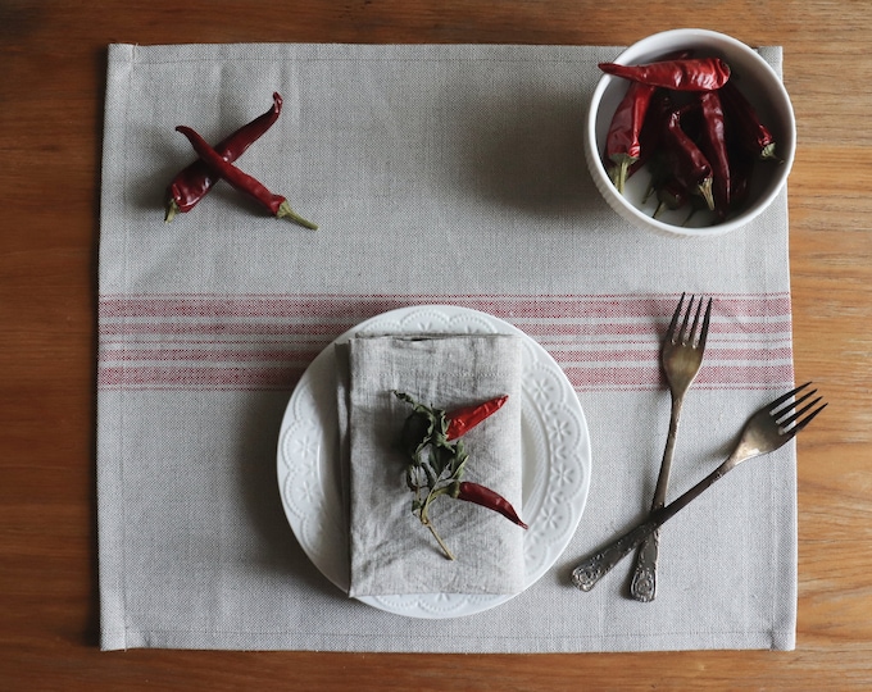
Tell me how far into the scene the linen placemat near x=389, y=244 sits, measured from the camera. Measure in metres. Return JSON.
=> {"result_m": 0.742}
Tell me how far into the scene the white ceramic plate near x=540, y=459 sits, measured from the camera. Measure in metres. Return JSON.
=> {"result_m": 0.709}
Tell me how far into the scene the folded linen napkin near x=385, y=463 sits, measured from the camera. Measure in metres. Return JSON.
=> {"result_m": 0.699}
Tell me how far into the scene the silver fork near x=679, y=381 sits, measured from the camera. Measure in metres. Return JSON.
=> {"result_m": 0.733}
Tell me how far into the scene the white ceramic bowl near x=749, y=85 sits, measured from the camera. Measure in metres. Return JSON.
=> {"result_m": 0.702}
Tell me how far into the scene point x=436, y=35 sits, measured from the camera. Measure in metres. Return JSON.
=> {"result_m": 0.758}
